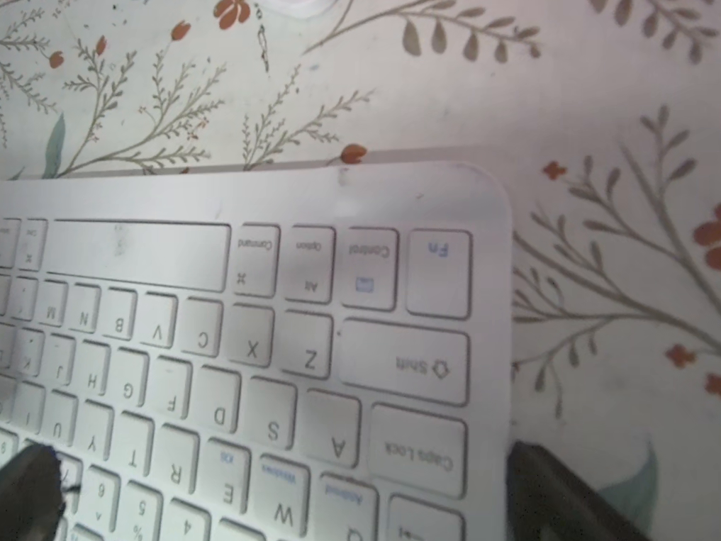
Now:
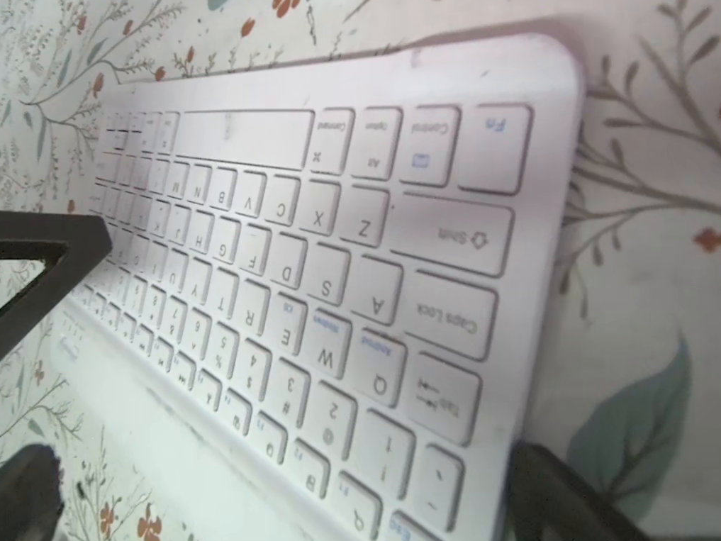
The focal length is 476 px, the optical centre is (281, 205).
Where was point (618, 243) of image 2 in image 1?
[594, 347]
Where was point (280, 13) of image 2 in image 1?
[223, 24]
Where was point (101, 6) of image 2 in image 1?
out of view
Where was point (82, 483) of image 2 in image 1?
out of view
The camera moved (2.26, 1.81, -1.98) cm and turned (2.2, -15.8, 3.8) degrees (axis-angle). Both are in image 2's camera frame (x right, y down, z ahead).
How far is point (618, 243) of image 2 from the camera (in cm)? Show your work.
Match in image 1: (594, 347)
Lens distortion: small, but non-square pixels can throw off triangulation
Estimated depth ≈ 9.4 cm
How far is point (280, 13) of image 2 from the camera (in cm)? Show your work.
Match in image 1: (223, 24)
Lens distortion: small, but non-square pixels can throw off triangulation
Estimated depth ≈ 18.5 cm
